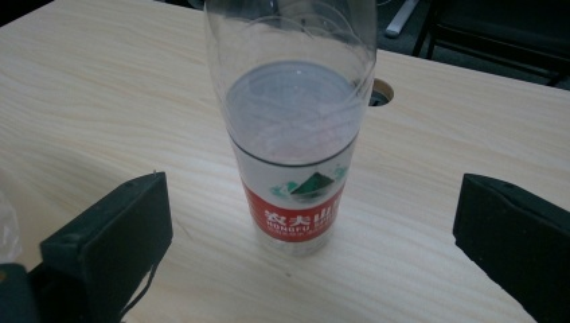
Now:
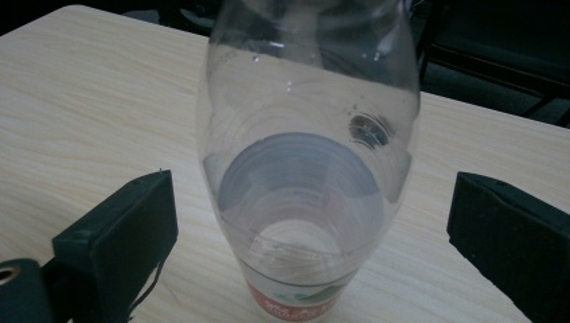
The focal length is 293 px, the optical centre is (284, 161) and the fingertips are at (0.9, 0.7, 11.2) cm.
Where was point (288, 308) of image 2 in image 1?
[285, 215]
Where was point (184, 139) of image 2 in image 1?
[194, 103]
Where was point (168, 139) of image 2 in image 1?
[179, 103]
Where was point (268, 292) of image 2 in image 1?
[265, 191]
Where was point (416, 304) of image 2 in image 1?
[406, 239]
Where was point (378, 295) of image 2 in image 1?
[371, 231]
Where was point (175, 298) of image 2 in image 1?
[187, 234]
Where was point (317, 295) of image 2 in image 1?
[308, 194]
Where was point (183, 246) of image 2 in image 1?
[195, 193]
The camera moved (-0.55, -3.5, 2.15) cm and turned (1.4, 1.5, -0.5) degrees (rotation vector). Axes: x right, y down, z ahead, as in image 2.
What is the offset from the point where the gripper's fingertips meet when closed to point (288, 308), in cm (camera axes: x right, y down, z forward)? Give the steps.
Same point in image 1: (285, 215)
Lens distortion: small
Corrected for the turn = (285, 215) rotated by (-1.4, -1.5, 0.5) degrees = (277, 222)
Shift in y = 222 − 308 = -86 px
Pixels from centre = 222 − 161 = 61 px
Depth = (focal length × move down − pixels from centre × move ahead) ÷ shift = (293 × (-3.5) − 61 × 2.15) ÷ (-86) = (-1025.5 − 131.15) ÷ (-86) = -1156.65 ÷ (-86) = 13.4 cm
Right of the camera = (x − centre x) × depth ÷ focal length = (288 − 284) × 13.4 ÷ 293 = 0.2 cm
Down from the camera = (y − centre y) × depth ÷ focal length = (308 − 161) × 13.4 ÷ 293 = 6.7 cm
Offset = (right, down, depth) − fingertips = (0.2, 6.7, 13.4) − (0.9, 0.7, 11.2) = (-0.7, 6.0, 2.2) cm
Would the fingertips close on that exact spot? no
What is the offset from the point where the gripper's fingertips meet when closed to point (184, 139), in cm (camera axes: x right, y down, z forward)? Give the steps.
Same point in image 1: (194, 103)
Lens distortion: small
Corrected for the turn = (194, 103) rotated by (-1.4, -1.5, 0.5) degrees = (186, 109)
Shift in y = 109 − 139 = -30 px
Pixels from centre = 109 − 161 = -52 px
Depth = (focal length × move down − pixels from centre × move ahead) ÷ shift = (293 × (-3.5) − (-52) × 2.15) ÷ (-30) = (-1025.5 − (-111.8)) ÷ (-30) = -913.7 ÷ (-30) = 30.5 cm
Right of the camera = (x − centre x) × depth ÷ focal length = (184 − 284) × 30.5 ÷ 293 = -10.4 cm
Down from the camera = (y − centre y) × depth ÷ focal length = (139 − 161) × 30.5 ÷ 293 = -2.3 cm
Offset = (right, down, depth) − fingertips = (-10.4, -2.3, 30.5) − (0.9, 0.7, 11.2) = (-11.3, -3.0, 19.3) cm
Would the fingertips close on that exact spot? no
